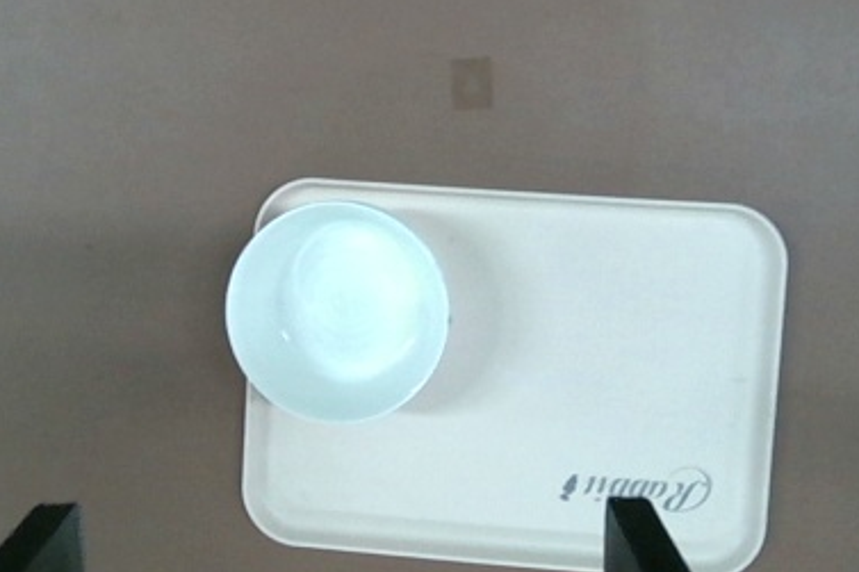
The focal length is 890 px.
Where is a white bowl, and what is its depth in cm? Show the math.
Pixel: (333, 308)
Edges: (226, 312), (447, 312)
Apparent size = 447 - 226 = 221 px
Actual size ≈ 12.1 cm
Depth = focal length · actual size / apparent size = 890 · 12.1 / 221 = 48.7 cm
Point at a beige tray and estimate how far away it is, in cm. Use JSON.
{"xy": [625, 356], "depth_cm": 51.3}
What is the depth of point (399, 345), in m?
0.51
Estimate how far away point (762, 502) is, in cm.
51.1
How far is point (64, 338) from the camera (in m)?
0.54
